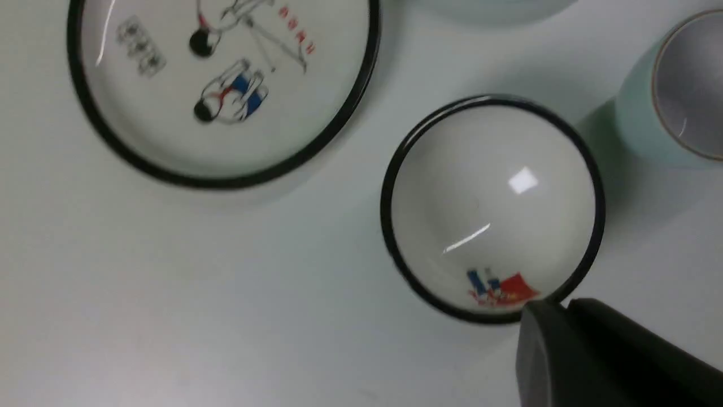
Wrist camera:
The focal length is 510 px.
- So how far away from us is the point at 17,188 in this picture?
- About 330 millimeters.
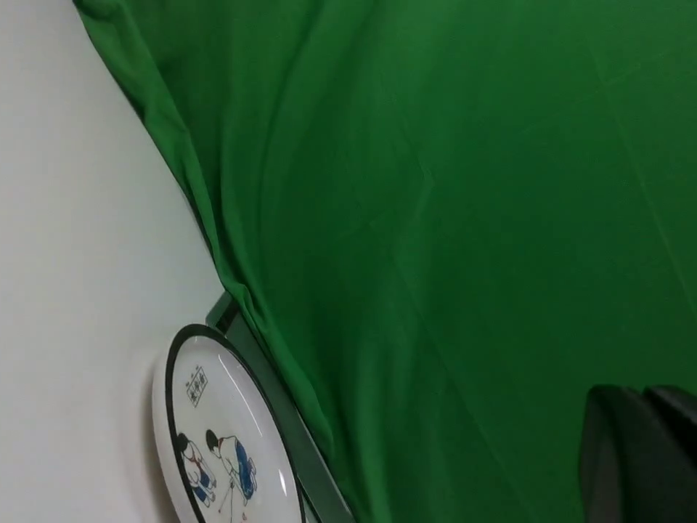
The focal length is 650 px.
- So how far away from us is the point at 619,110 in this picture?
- About 570 millimeters.
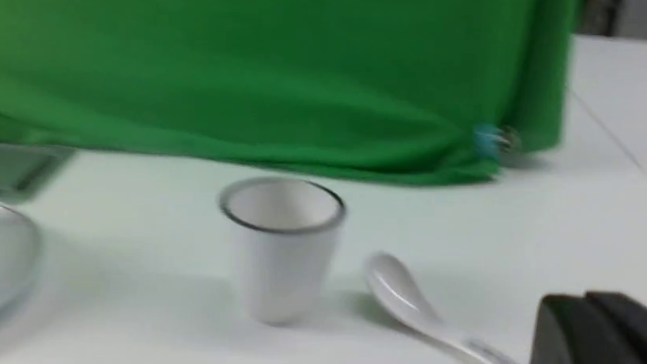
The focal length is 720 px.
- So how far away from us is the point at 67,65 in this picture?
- About 659 millimeters.
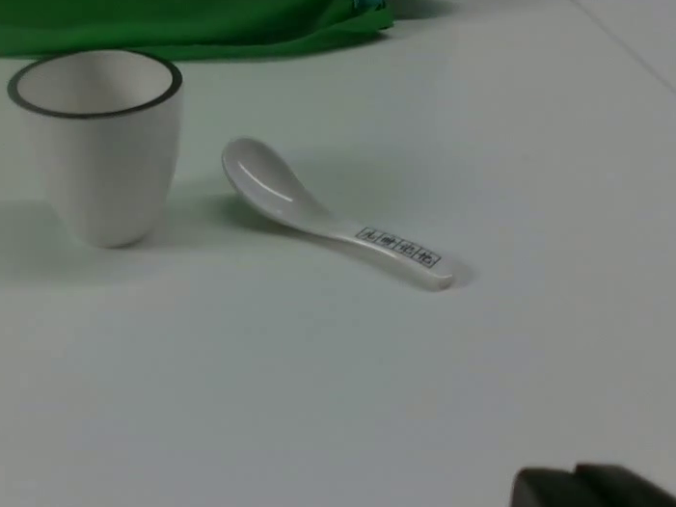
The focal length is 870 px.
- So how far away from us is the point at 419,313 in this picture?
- About 383 millimeters.
